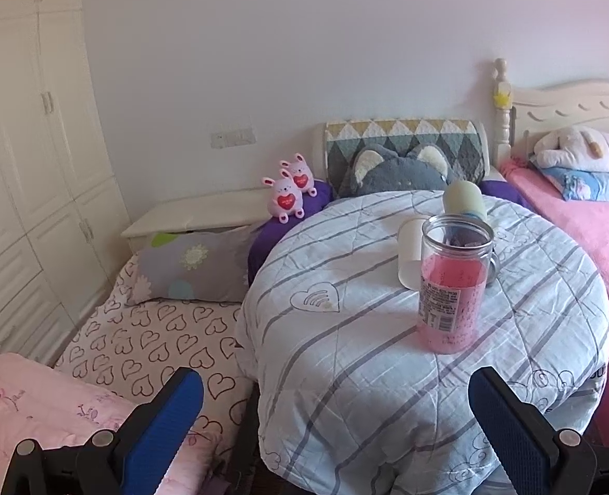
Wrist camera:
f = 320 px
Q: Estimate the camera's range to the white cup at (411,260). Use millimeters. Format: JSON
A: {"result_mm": 379}
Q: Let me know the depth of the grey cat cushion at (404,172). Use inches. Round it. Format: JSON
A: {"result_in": 44}
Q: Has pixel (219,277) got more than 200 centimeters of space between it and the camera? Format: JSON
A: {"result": false}
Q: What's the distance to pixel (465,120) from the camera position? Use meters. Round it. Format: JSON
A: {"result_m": 1.22}
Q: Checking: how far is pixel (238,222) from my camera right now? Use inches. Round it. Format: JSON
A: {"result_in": 54}
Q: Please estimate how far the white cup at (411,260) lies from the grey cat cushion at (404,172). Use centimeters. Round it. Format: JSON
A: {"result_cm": 83}
